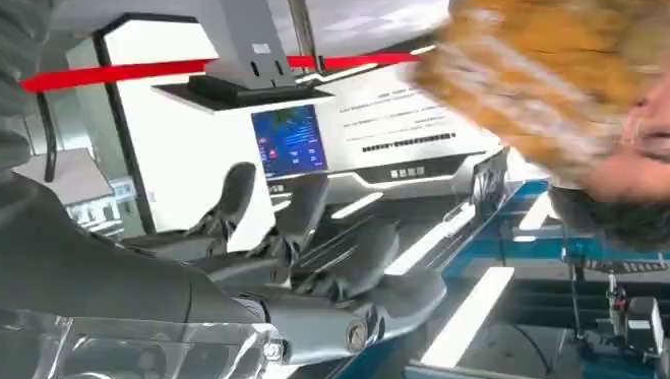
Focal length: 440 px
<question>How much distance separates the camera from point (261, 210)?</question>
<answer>3.75 metres</answer>
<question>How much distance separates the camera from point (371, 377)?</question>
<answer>2.70 metres</answer>
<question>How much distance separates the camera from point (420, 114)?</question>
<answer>6.82 metres</answer>
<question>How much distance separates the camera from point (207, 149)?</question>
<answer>3.47 metres</answer>
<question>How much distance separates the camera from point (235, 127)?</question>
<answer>3.64 metres</answer>
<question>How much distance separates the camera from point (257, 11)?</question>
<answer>1.30 metres</answer>
